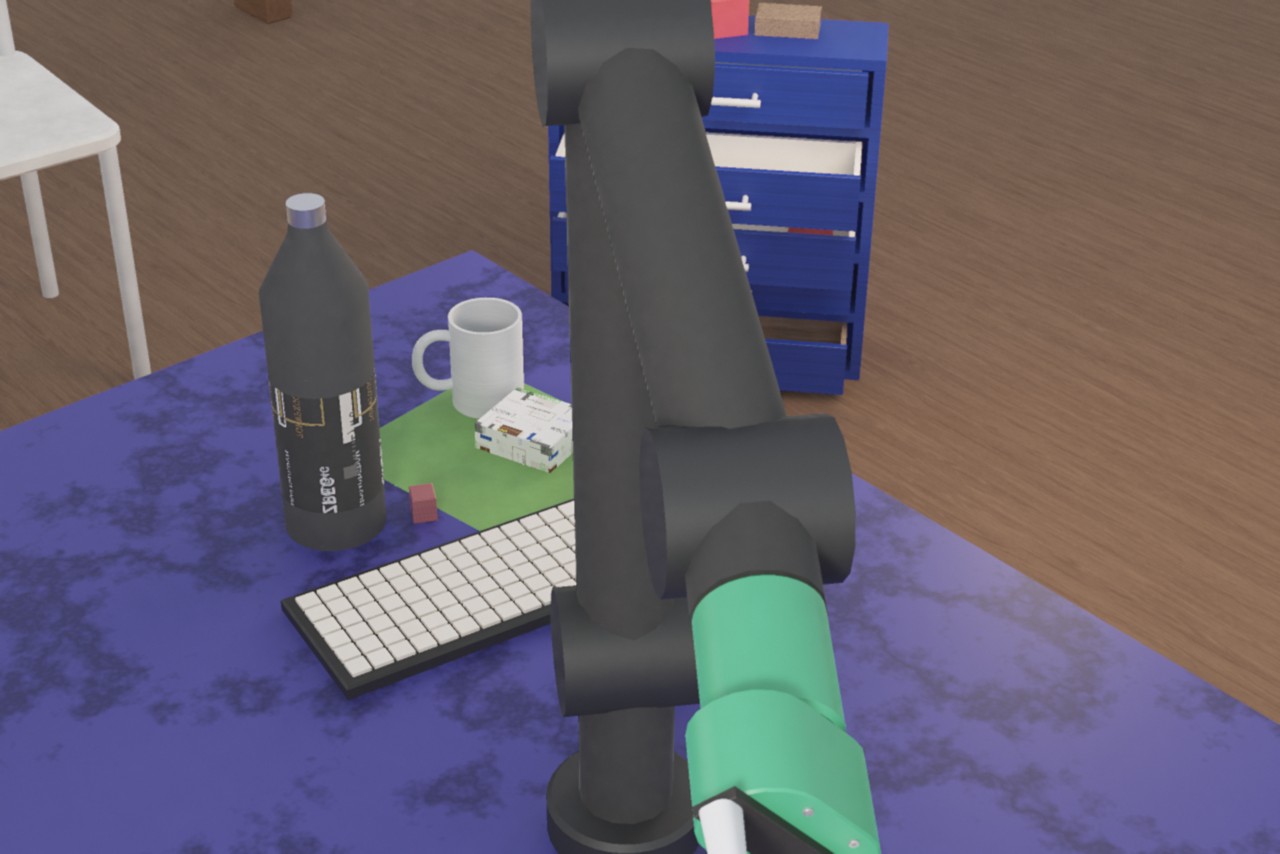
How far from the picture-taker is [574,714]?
1.26 metres

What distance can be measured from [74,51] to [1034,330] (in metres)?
2.35

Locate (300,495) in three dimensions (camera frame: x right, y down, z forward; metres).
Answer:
(-0.287, 0.058, 1.611)

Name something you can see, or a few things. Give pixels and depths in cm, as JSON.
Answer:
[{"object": "box", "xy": [527, 430], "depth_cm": 174.4}, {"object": "mug", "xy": [478, 354], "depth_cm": 177.3}]

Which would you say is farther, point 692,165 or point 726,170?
point 726,170

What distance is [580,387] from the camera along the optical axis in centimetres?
116.4

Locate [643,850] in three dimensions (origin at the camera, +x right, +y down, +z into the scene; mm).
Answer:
(2, 290, 1304)

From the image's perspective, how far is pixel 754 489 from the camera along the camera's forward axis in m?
0.92

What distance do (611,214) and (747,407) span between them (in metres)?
0.14

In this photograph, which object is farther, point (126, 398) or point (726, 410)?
point (126, 398)

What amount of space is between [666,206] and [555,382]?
0.88 meters

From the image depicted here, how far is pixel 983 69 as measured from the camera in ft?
14.24

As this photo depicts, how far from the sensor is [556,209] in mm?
2946

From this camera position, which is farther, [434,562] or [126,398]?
[126,398]

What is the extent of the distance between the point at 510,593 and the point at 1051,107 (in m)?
2.91

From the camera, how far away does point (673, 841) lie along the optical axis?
131.2cm

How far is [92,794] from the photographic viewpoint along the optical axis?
138.9 cm

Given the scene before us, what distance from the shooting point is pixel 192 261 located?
354.0cm
